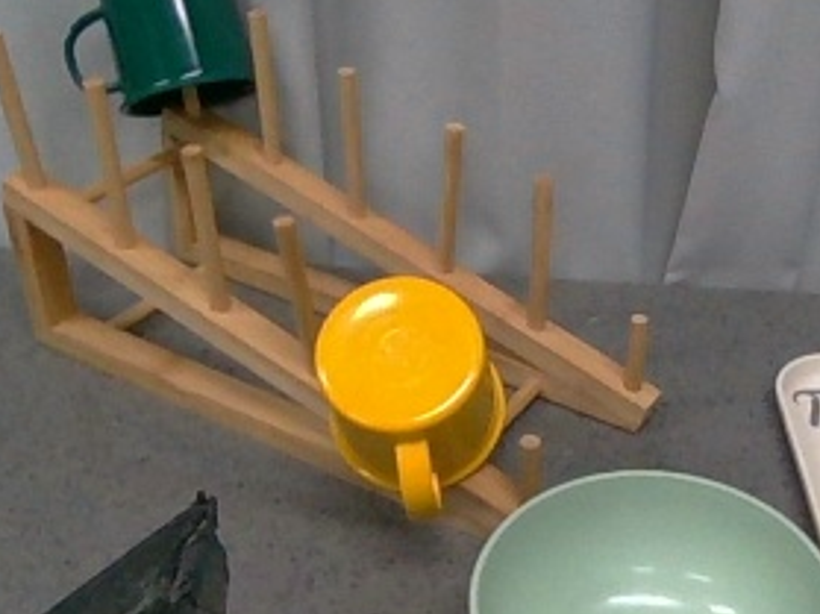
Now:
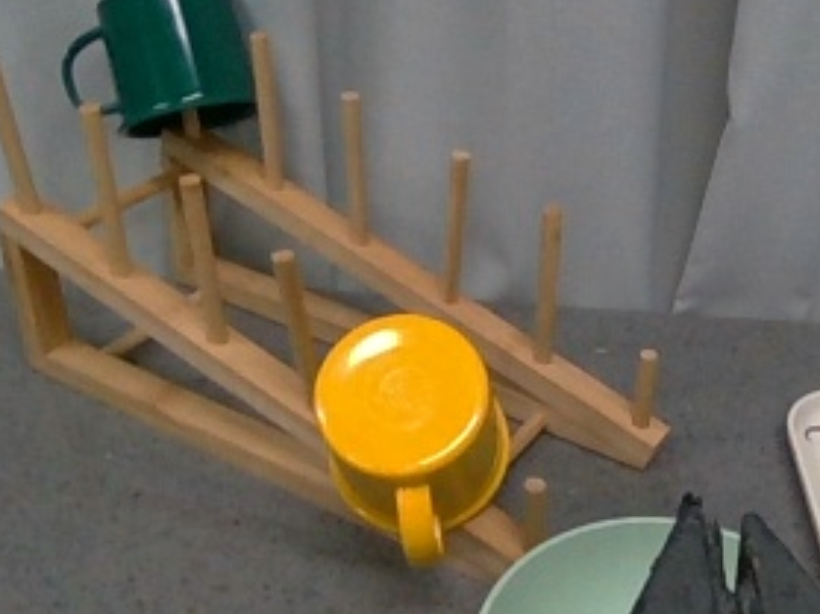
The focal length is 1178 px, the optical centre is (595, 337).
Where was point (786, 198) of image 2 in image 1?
[773, 169]
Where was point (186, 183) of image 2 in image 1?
[188, 154]
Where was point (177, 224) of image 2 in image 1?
[179, 200]
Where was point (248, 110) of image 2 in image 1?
[246, 87]
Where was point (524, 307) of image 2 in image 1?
[519, 278]
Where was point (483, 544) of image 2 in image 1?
[480, 501]
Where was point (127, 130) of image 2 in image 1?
[129, 108]
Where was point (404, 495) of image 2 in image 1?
[403, 450]
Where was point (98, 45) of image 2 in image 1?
[99, 25]
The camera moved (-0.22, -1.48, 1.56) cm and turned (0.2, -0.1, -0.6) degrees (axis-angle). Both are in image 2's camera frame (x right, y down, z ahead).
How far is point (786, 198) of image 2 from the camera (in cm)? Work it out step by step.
Match in image 1: (773, 169)
Lens distortion: small
Corrected for the turn = (773, 169) rotated by (-0.2, 0.1, 0.6) degrees = (777, 175)
Disparity in y = 175 − 198 = -23 px
Pixels from centre = 175 − 337 = -162 px
Depth = (focal length × move down − pixels from centre × move ahead) ÷ disparity = (1178 × (-1.48) − (-162) × 1.56) ÷ (-23) = (-1743.44 − (-252.72)) ÷ (-23) = -1490.72 ÷ (-23) = 64.8 cm
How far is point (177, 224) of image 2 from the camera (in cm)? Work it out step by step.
Match in image 1: (179, 200)
Lens distortion: small
Corrected for the turn = (179, 200) rotated by (-0.2, 0.1, 0.6) degrees = (183, 200)
Disparity in y = 200 − 224 = -24 px
Pixels from centre = 200 − 337 = -137 px
Depth = (focal length × move down − pixels from centre × move ahead) ÷ disparity = (1178 × (-1.48) − (-137) × 1.56) ÷ (-24) = (-1743.44 − (-213.72)) ÷ (-24) = -1529.72 ÷ (-24) = 63.7 cm
